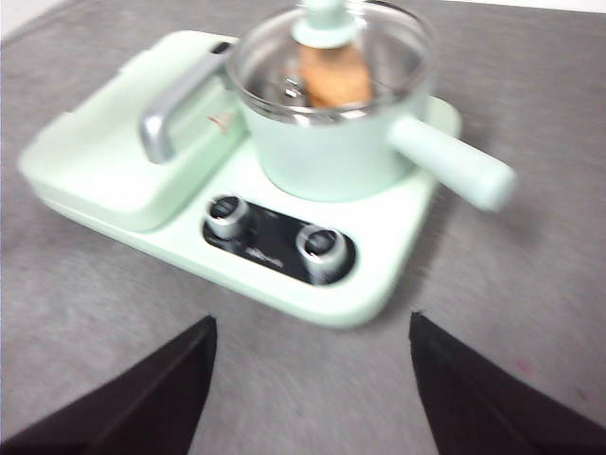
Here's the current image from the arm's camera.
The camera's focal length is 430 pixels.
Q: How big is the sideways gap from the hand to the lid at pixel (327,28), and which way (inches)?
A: right 0.4
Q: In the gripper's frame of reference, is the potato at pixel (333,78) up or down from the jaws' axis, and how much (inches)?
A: up 2.3
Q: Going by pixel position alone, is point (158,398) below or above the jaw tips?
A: Below.
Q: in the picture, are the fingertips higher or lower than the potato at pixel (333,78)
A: Lower.
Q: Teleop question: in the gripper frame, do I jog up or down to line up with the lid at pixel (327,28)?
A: up
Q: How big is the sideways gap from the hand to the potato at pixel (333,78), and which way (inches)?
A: right 0.7
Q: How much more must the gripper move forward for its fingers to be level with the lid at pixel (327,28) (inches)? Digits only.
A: 8.9
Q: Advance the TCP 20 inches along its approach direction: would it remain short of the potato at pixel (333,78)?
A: No.
